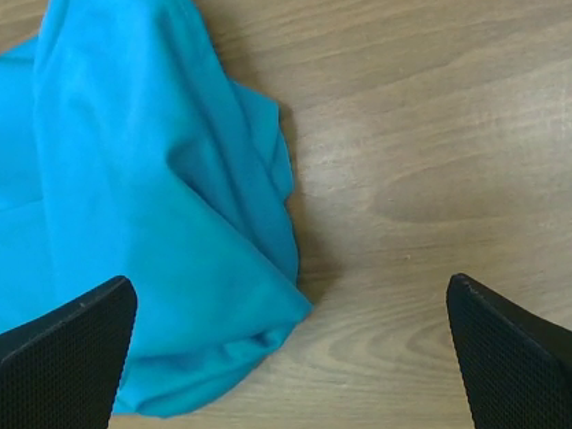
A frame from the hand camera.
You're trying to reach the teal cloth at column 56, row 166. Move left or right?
left
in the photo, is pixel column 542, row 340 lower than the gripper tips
yes
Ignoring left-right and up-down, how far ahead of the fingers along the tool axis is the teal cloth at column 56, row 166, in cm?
12.2
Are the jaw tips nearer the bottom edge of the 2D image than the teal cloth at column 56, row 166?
yes
